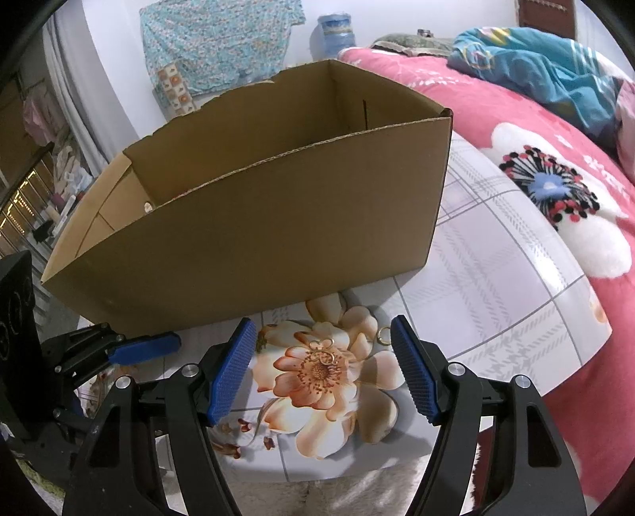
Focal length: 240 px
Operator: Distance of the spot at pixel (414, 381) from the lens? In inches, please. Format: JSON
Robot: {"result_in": 3.2}
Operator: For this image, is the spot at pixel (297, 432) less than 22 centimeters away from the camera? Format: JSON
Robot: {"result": true}
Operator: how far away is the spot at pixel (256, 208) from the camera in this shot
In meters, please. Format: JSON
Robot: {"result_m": 0.093}
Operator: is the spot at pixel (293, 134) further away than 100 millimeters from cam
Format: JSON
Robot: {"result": true}
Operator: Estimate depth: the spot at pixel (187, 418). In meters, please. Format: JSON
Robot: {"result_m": 0.050}
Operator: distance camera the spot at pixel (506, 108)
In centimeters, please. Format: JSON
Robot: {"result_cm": 24.1}
